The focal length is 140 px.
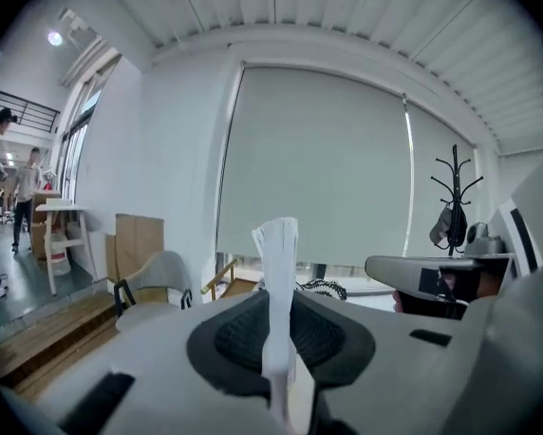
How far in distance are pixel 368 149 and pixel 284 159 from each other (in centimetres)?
75.5

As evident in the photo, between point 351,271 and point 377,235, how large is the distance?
1.386 feet

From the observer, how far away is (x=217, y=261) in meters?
1.25

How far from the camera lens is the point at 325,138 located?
1.06 m

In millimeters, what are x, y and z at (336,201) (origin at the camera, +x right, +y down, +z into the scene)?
(521, -128, 1086)

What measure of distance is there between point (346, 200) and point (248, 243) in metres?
0.87

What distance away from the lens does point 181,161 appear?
96.1 centimetres

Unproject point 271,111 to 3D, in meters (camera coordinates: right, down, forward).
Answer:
(-0.010, -0.907, 1.072)

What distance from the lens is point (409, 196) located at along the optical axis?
1032mm

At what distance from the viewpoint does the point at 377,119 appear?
1006mm

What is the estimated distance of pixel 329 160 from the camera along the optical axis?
3.504 feet

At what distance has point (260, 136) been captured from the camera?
109.3 centimetres

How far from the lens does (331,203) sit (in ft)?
3.58

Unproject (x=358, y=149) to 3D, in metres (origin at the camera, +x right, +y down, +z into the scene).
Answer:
(0.734, -0.586, 1.045)

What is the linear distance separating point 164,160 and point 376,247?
1936mm

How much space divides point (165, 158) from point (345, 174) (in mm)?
1460

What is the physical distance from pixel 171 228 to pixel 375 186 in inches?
67.32

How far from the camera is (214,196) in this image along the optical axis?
42.62 inches
